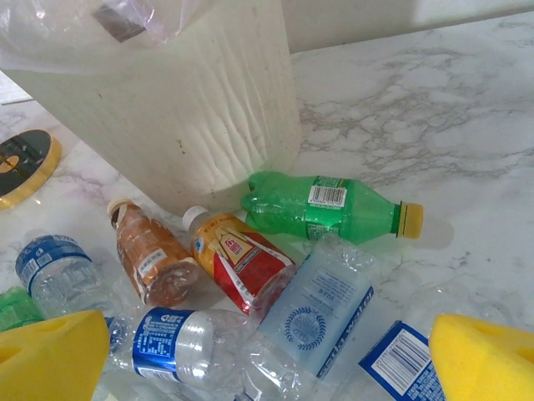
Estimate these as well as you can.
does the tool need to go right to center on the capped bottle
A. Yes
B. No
A
